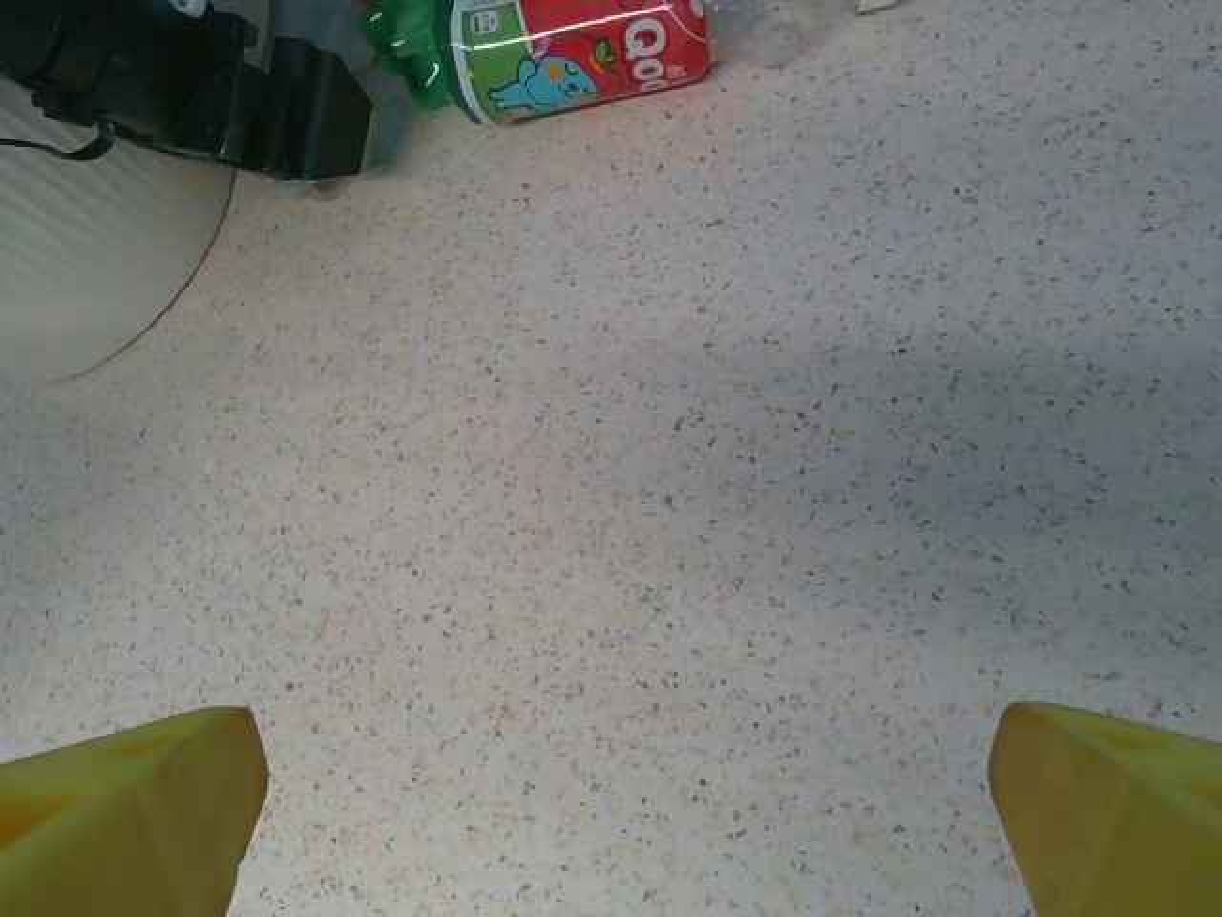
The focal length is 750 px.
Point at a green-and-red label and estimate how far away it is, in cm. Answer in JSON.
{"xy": [531, 58], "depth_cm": 33.7}
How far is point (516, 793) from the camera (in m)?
0.265
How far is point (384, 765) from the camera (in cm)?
28.7
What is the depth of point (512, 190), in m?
0.380
